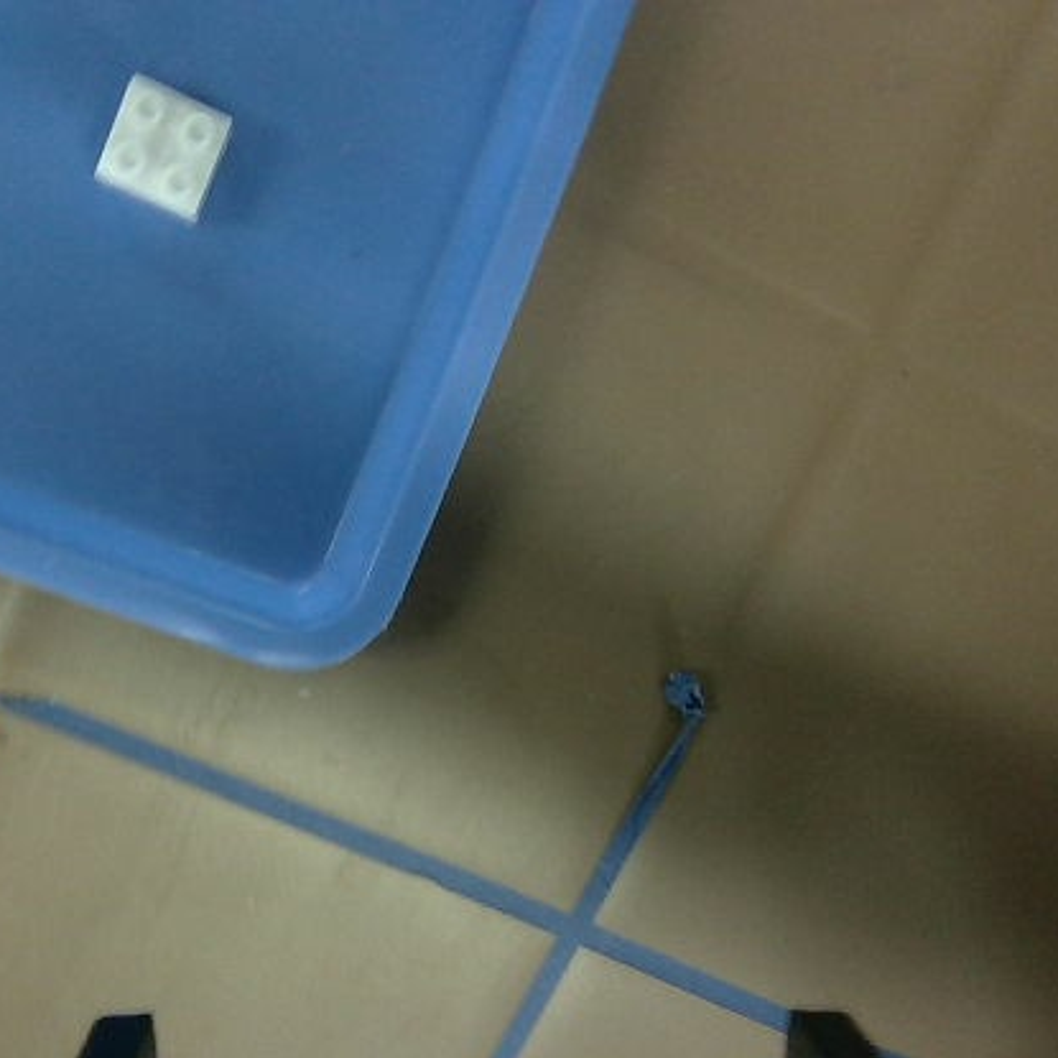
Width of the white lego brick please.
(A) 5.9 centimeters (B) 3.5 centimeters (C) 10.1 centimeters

B

